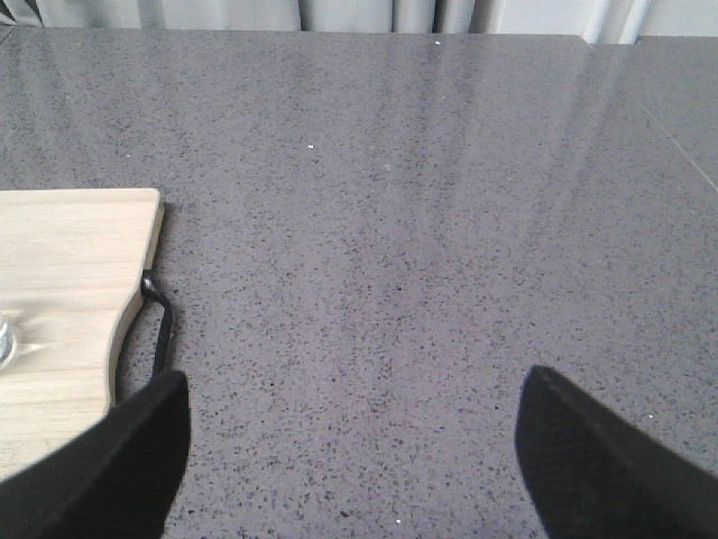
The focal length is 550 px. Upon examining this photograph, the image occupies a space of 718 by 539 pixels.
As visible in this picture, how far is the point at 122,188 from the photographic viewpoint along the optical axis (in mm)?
428

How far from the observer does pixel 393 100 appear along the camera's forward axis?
21.74 inches

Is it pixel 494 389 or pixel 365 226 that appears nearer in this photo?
pixel 494 389

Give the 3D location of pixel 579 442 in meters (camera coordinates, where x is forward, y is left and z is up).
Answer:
(0.090, -0.035, -0.030)

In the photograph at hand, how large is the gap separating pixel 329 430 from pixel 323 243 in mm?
147

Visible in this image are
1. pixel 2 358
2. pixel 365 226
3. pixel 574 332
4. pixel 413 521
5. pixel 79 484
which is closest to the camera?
pixel 79 484

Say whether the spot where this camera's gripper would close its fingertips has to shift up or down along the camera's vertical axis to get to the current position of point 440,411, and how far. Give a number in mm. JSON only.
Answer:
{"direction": "down", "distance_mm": 54}

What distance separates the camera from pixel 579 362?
13.16 inches

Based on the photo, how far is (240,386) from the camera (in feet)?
1.014

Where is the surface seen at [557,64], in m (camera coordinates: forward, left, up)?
(0.631, -0.221, 0.220)

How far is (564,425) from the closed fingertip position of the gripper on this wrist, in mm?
41

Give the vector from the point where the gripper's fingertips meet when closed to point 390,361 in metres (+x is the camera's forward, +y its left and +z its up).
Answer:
(0.210, -0.016, -0.030)

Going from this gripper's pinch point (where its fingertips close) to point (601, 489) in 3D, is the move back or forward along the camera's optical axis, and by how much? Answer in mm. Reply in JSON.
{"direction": "back", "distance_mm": 34}

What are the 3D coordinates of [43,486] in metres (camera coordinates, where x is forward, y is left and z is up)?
(0.072, 0.042, -0.030)

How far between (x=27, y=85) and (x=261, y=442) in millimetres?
447

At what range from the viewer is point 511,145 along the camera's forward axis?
1.656 feet

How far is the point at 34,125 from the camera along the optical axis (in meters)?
0.483

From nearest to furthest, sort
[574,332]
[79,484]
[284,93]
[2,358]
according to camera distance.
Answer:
[79,484] → [2,358] → [574,332] → [284,93]

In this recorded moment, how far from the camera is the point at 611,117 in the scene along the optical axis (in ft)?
1.814

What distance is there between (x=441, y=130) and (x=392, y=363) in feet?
0.885

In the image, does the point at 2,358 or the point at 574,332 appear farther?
the point at 574,332

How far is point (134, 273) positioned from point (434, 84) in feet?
1.232

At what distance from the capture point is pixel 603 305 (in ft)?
1.210

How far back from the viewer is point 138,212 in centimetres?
38.3

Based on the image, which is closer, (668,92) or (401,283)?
(401,283)

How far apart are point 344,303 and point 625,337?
0.179 m

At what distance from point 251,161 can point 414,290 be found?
0.625 feet
